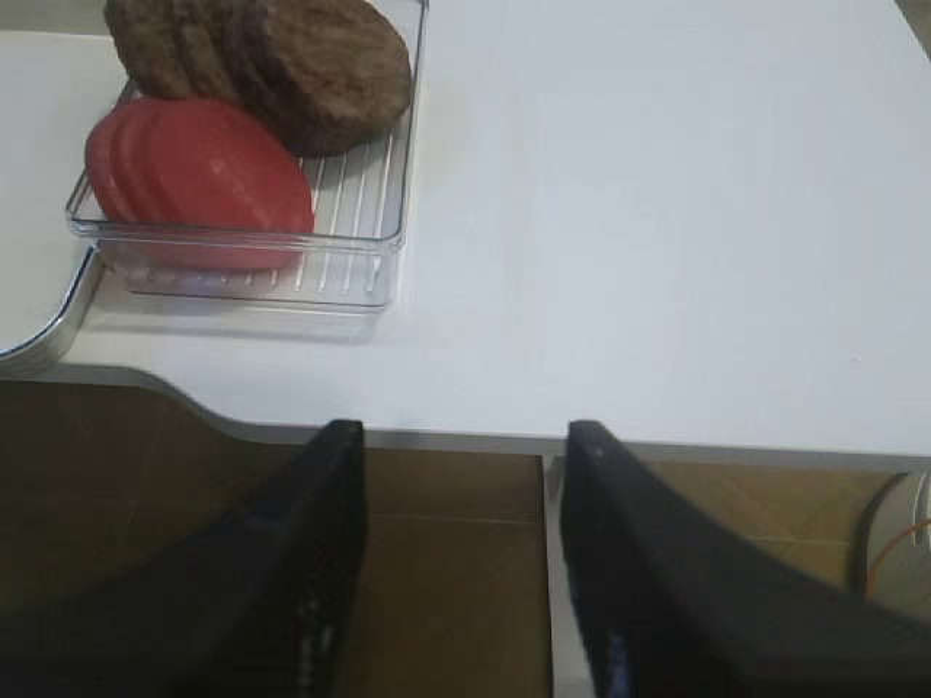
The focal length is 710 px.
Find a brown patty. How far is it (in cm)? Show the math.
Location: (140, 25)
Endpoints: (120, 55), (173, 42)
Apparent size = sqrt((173 - 120)^2 + (55 - 42)^2) = 55 px
Actual size ≈ 2.5 cm
Distance from the camera = focal length * actual size / apparent size = 710 * 2.5 / 55 = 32.3 cm
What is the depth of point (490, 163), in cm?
39.3
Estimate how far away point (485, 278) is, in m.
0.345
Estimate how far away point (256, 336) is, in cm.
31.6
